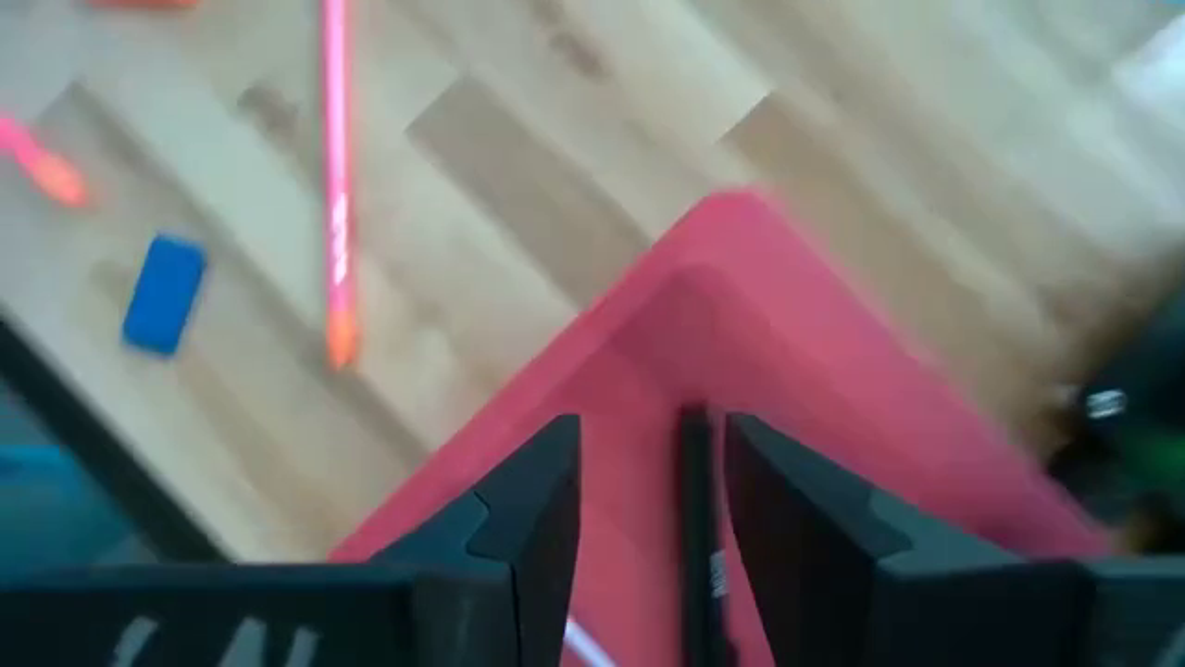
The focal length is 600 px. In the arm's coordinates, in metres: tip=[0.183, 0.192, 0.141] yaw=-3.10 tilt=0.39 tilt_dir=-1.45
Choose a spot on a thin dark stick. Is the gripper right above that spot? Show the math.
Thin dark stick: pixel (697, 501)
Spot straight below the gripper: (641, 387)
Offset right in the image: about 0.024 m
Offset up in the image: about -0.047 m
Image right, in the arm's axes = (cos(yaw), sin(yaw)) = (cos(-3.10), sin(-3.10)) = (-0.999, -0.042)
Image up, in the arm's axes = (-sin(yaw), cos(yaw)) = (0.042, -0.999)
Move = offset right * image right + offset up * image up = 0.024 * (-0.999, -0.042) + (-0.047) * (0.042, -0.999) = (-0.026, 0.046) m
Target = tip + move = (0.183, 0.192) + (-0.026, 0.046) = (0.157, 0.238) m
Length of the move = sqrt((-0.026)^2 + 0.046^2) = 0.053 m
Lined up (within 0.02 m)? 0.053 >= 0.02, so no
